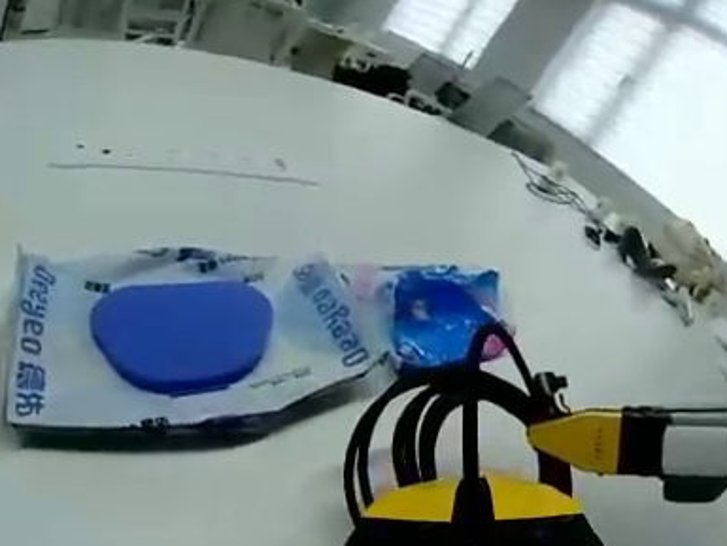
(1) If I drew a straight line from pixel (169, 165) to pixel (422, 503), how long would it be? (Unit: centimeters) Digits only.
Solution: 36.9
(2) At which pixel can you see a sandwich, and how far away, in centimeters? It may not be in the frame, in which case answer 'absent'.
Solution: absent
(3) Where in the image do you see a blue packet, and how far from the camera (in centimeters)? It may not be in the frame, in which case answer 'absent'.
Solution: (444, 310), 31.4 cm
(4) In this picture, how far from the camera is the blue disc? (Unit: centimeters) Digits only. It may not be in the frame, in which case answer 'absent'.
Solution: 19.8
